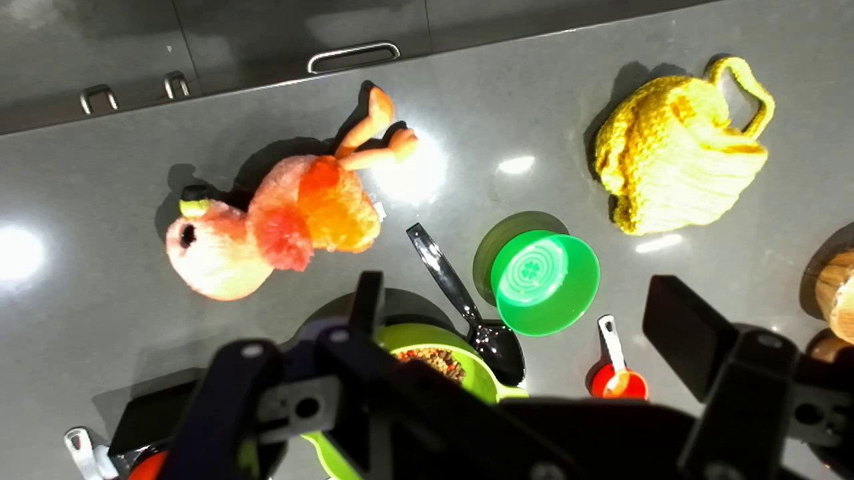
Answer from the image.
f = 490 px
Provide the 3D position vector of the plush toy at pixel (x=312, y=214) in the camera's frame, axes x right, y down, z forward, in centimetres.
[-9.2, -2.2, 39.2]

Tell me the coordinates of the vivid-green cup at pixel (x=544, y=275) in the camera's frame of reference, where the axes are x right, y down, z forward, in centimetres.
[13.5, 4.0, 56.5]

